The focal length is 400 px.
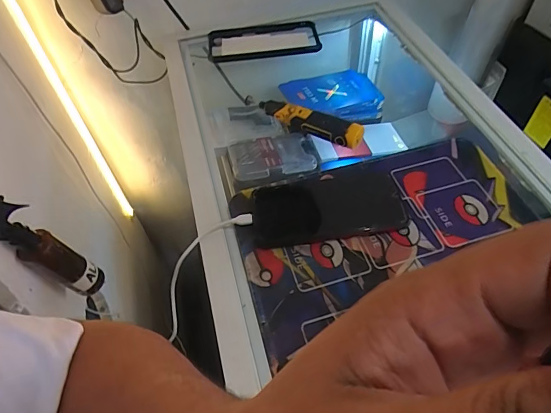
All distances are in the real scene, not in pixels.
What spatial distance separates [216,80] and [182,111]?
0.290 ft

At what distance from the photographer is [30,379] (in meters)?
0.233

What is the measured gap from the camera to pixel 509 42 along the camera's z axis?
2.317 ft

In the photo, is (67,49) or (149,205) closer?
(67,49)

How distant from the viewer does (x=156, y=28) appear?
605mm

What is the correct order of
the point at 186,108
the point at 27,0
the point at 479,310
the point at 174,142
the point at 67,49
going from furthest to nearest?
the point at 174,142 → the point at 186,108 → the point at 67,49 → the point at 27,0 → the point at 479,310

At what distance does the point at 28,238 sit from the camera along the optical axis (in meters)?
0.385

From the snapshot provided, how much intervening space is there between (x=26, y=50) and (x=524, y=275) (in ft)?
2.026

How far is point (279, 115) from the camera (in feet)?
1.628

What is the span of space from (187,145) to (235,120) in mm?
143

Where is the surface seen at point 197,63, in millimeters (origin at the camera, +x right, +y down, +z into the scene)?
(-134, -247, 685)

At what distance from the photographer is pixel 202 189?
955mm

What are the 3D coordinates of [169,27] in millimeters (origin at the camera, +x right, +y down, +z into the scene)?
(-160, -268, 596)

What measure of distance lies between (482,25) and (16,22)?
672mm

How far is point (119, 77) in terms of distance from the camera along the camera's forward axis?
2.028 ft

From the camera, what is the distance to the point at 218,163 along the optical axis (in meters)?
0.751

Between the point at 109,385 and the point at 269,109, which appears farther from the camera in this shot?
the point at 269,109

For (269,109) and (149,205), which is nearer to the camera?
(269,109)

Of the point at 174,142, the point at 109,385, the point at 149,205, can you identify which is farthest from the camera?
the point at 149,205

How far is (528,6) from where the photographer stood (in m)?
0.667

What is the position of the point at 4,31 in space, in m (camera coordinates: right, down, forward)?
(-0.319, -0.206, 0.467)

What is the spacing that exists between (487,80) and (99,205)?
2.298ft

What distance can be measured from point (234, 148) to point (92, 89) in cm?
25.4
